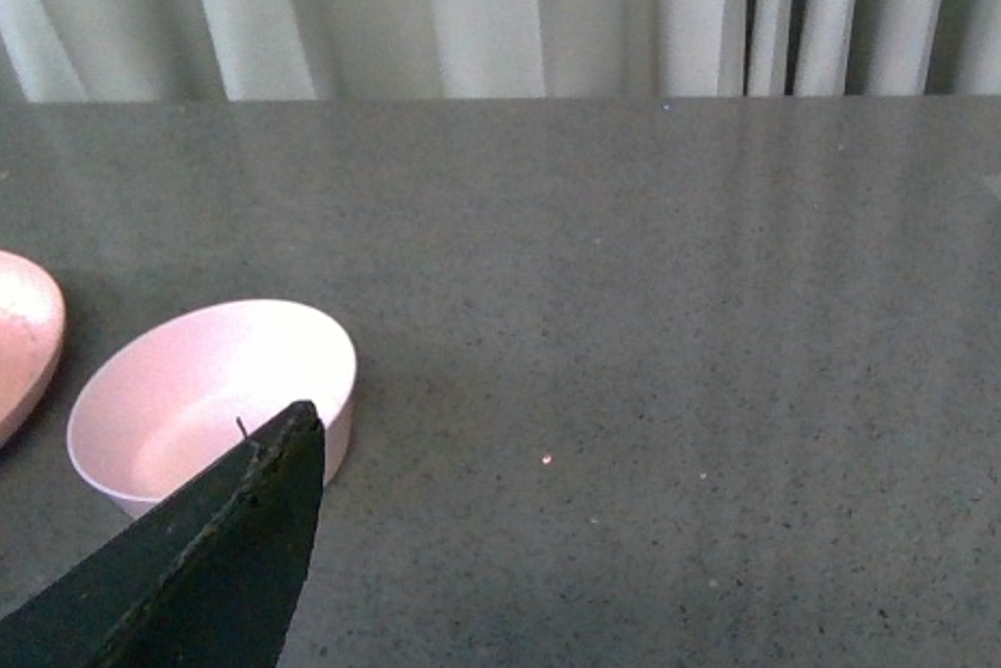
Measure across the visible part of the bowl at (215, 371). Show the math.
Actual size ≈ 11.6 cm
Edge pixels: (69, 430), (354, 378)
Apparent size = √((354 − 69)² + (430 − 378)²) = 290 px
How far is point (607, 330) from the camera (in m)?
0.463
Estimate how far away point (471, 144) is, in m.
0.643
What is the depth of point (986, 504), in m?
0.367
